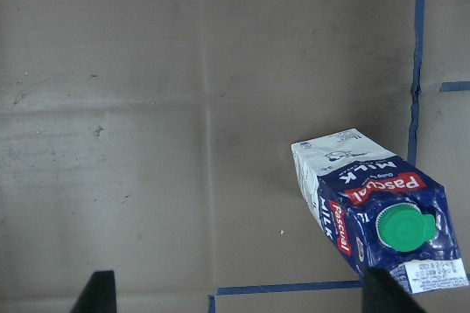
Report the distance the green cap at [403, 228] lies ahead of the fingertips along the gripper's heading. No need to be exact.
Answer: 115 mm.
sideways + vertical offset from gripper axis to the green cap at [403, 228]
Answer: Right by 122 mm / down by 21 mm.
